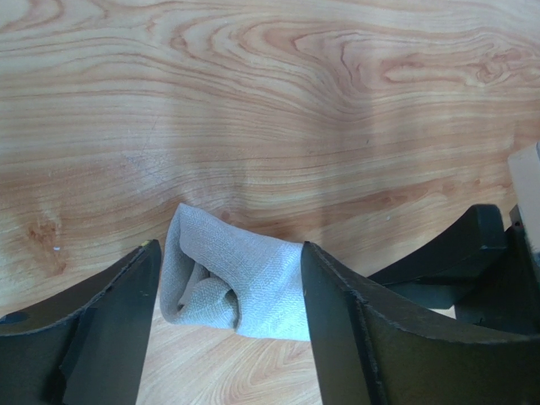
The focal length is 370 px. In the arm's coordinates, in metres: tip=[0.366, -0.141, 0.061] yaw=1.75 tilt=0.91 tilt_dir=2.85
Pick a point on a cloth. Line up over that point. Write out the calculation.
Cloth: pixel (230, 287)
Spot straight below the gripper: (208, 243)
Error right in the picture ~ 0.008 m
Error up in the picture ~ -0.020 m
Picture right, in the arm's axes = (cos(yaw), sin(yaw)) = (cos(1.75), sin(1.75)) = (-0.178, 0.984)
Picture up, in the arm's axes = (-sin(yaw), cos(yaw)) = (-0.984, -0.178)
Move = error right * picture right + error up * picture up = 0.008 * (-0.178, 0.984) + (-0.020) * (-0.984, -0.178) = (0.018, 0.011) m
Goal = tip + move = (0.366, -0.141) + (0.018, 0.011) = (0.384, -0.130) m
Distance to move = sqrt(0.018**2 + 0.011**2) = 0.021 m
Lined up already (within 0.02 m)? 0.021 >= 0.02, so no
